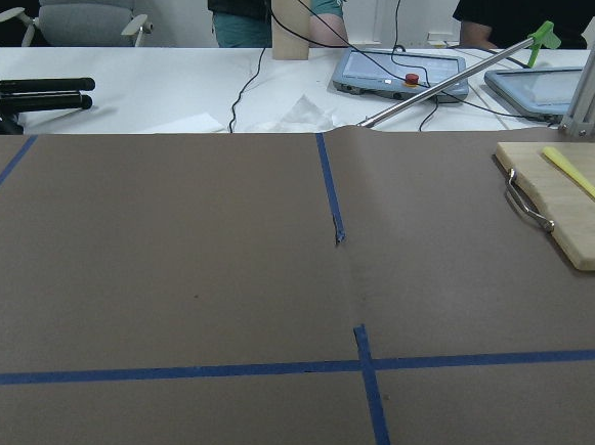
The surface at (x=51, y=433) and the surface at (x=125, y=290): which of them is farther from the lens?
surface at (x=125, y=290)

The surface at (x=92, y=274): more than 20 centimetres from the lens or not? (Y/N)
Y

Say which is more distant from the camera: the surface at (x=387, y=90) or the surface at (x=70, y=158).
surface at (x=387, y=90)

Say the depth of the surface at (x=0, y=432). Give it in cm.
33.3

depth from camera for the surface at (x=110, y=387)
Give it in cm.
36.4

